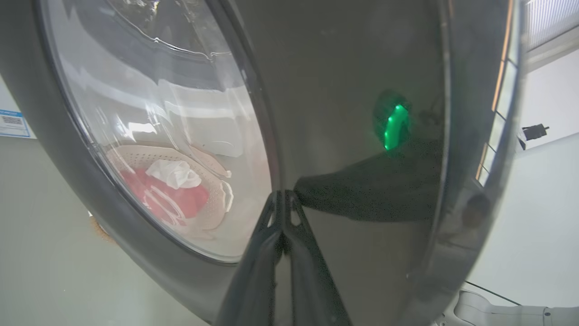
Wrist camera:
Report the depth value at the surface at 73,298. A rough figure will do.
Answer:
0.42 m
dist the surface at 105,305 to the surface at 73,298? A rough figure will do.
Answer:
0.06 m
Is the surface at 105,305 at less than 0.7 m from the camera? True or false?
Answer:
True
